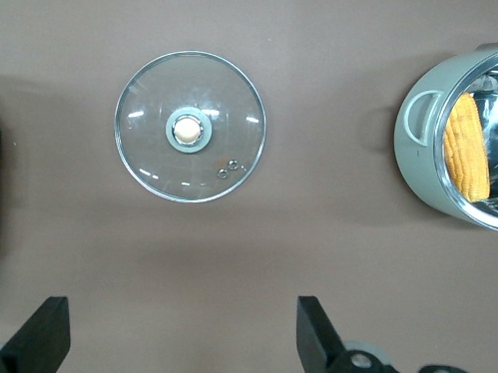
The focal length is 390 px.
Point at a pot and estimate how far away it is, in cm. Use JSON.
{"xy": [420, 155], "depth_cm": 50.6}
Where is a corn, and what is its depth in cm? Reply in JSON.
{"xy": [465, 146], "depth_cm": 51.8}
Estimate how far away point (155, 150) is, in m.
0.620
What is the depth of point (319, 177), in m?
0.616
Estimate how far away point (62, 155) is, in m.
0.626
